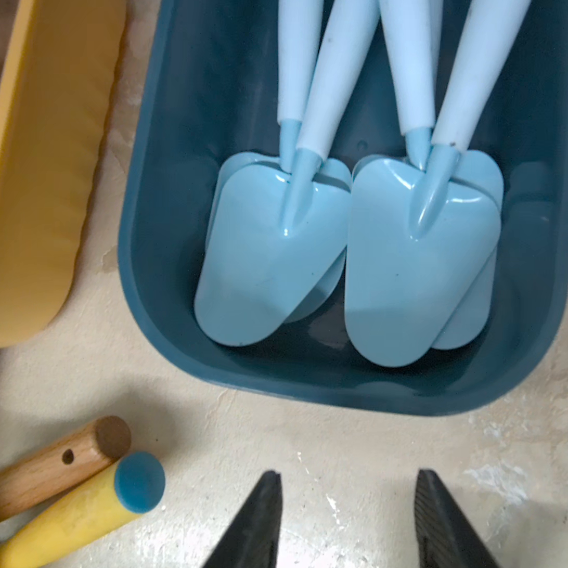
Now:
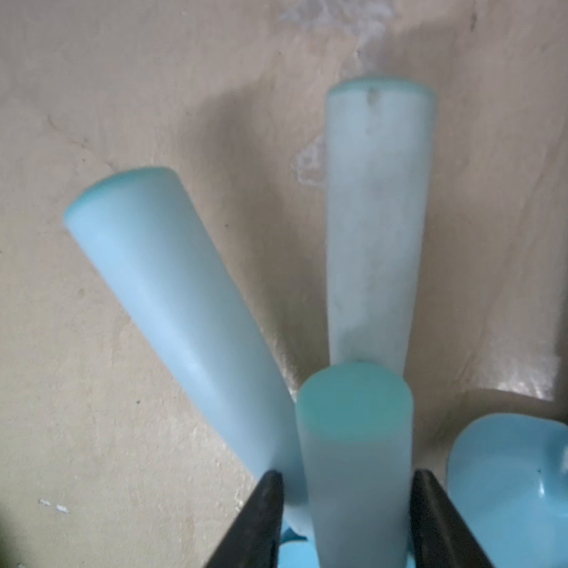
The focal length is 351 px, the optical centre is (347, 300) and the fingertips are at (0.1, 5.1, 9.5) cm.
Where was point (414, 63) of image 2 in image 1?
[532, 526]
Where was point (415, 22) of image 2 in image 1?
[537, 505]
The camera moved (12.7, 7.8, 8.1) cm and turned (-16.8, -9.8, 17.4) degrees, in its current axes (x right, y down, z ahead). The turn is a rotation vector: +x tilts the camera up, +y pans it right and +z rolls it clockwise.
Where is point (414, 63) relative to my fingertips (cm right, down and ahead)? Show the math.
Match in image 1: (532, 526)
Lens distortion: small, but non-square pixels can throw off triangulation
Estimated depth ≈ 9.6 cm
Right of the camera ≈ 1.8 cm
Down from the camera ≈ -6.0 cm
From the fingertips = (right, down, depth) - fingertips = (1.8, -6.0, 9.6) - (0.1, 5.1, 9.5) = (1.7, -11.1, 0.1) cm
If I closed now, would that point be between the fingertips? no
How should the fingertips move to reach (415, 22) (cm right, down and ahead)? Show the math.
Match in image 1: (537, 505)
Lens distortion: small, but non-square pixels can throw off triangulation
Estimated depth ≈ 9.4 cm
Right of the camera ≈ 1.8 cm
Down from the camera ≈ -6.9 cm
From the fingertips = (right, down, depth) - fingertips = (1.8, -6.9, 9.4) - (0.1, 5.1, 9.5) = (1.7, -12.0, -0.1) cm
If I closed now, would that point be between the fingertips? no
